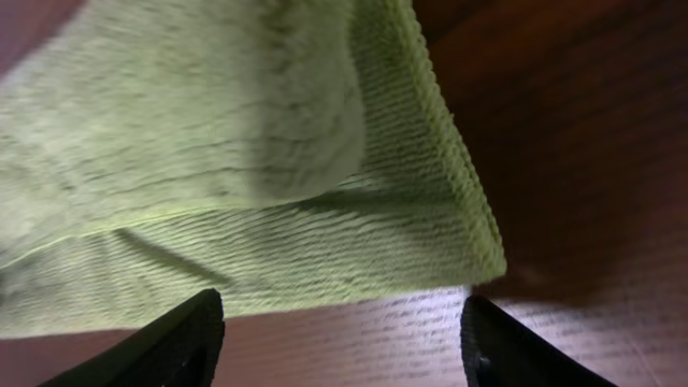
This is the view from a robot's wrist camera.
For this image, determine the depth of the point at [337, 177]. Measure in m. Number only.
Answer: 0.100
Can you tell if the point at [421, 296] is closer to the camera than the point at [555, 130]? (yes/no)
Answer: No.
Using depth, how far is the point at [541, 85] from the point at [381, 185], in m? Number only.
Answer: 0.045
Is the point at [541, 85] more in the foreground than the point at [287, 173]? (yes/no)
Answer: Yes.
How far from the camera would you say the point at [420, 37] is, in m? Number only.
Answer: 0.084
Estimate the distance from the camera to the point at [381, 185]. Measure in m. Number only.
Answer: 0.096
